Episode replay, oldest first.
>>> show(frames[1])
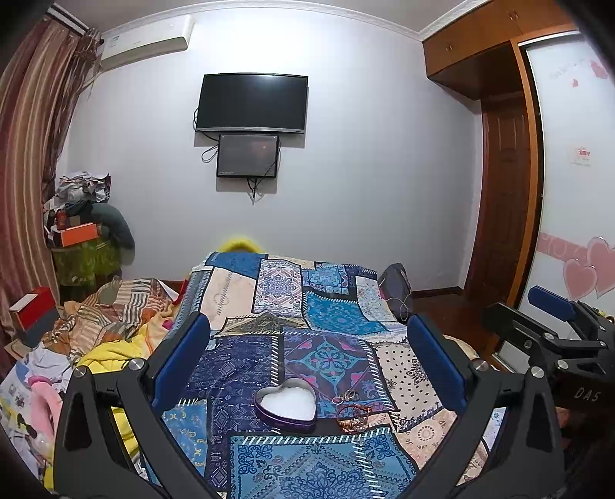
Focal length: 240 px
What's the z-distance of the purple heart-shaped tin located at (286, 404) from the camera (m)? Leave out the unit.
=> 0.31
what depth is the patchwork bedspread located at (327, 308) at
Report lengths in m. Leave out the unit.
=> 0.83
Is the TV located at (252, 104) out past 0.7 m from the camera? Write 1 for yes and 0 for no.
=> 1
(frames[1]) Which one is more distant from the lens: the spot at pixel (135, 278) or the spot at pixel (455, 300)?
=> spot at pixel (455, 300)
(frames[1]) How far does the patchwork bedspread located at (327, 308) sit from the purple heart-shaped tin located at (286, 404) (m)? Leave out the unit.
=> 0.53
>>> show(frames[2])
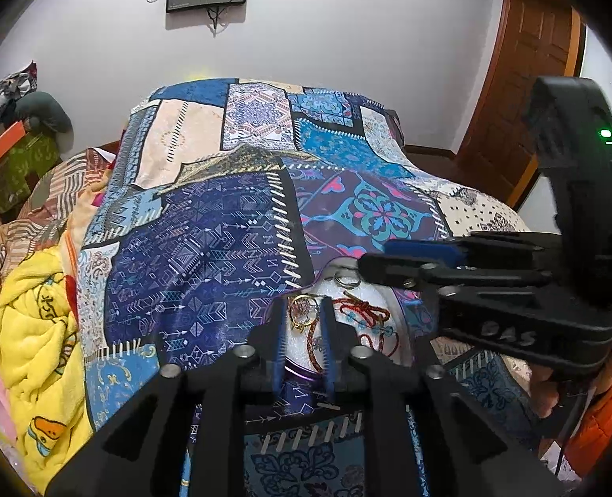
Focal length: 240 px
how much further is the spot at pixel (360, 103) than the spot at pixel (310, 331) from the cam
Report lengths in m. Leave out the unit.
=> 0.52
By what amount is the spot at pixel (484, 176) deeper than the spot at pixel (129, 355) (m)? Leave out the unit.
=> 1.39
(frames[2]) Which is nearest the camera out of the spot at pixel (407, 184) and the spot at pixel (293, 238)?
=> spot at pixel (293, 238)
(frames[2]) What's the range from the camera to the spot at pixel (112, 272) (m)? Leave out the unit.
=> 0.20
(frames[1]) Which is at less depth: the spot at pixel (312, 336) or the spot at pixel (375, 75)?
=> spot at pixel (312, 336)
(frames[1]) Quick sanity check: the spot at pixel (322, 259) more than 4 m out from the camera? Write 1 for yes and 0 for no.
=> 0
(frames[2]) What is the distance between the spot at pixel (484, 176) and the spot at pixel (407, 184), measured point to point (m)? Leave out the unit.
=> 1.85
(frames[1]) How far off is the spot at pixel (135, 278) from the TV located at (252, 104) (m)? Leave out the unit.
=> 1.58
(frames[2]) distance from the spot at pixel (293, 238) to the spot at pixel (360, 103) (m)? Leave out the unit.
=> 0.66
